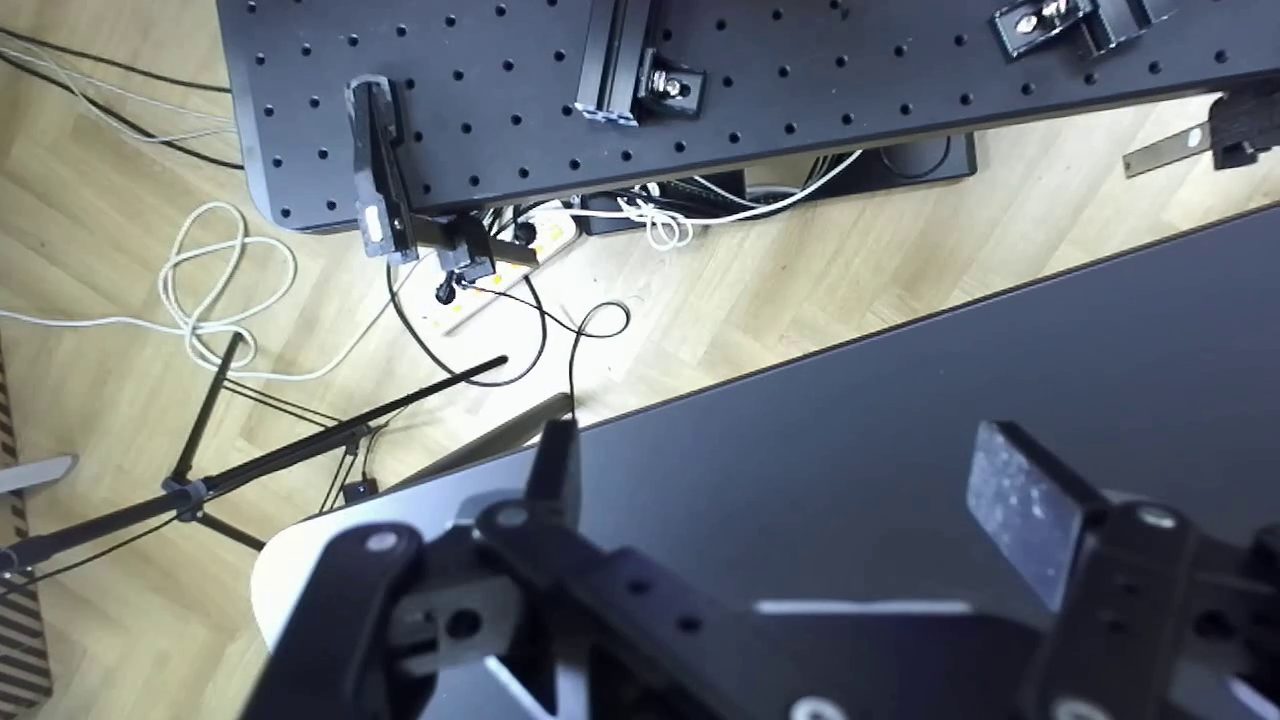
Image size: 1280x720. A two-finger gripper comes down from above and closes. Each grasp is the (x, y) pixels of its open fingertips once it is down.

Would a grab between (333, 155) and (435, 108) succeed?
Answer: Yes

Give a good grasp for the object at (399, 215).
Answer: [[338, 180], [434, 163]]

